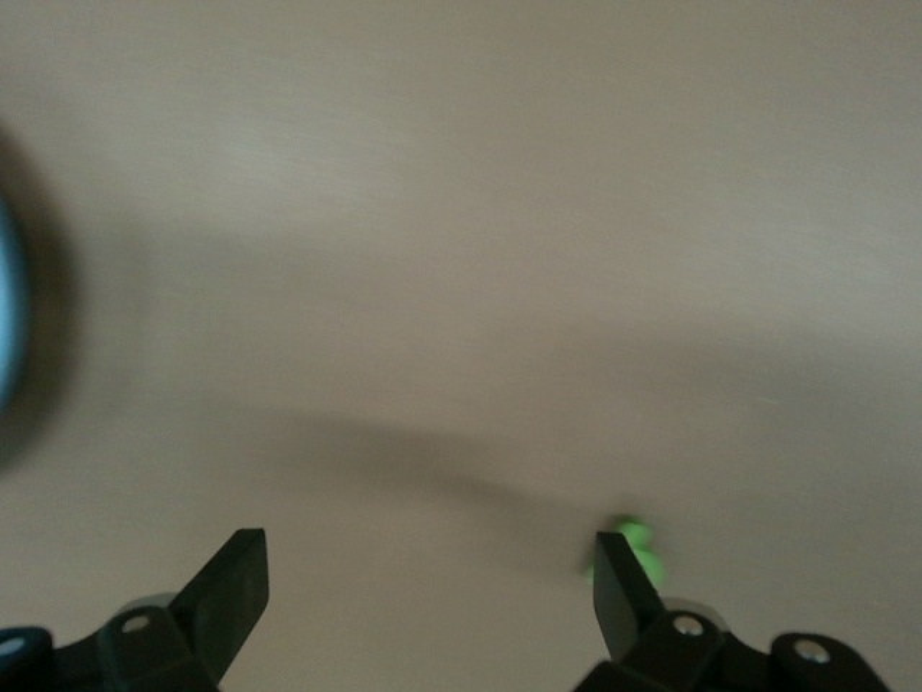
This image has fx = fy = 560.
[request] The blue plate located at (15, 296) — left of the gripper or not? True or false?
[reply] True.
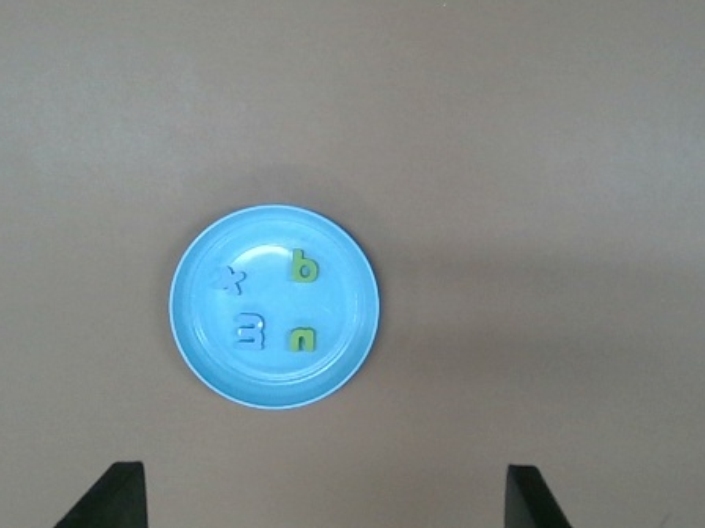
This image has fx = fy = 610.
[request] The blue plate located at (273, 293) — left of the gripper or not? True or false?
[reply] True.
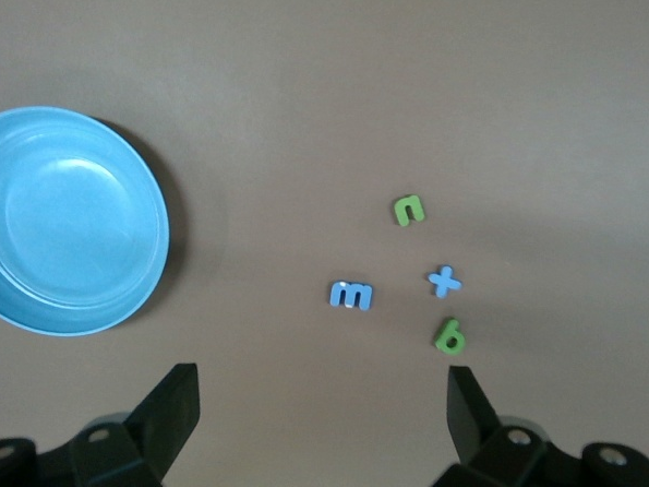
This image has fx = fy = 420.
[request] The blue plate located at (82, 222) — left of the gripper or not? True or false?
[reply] True.
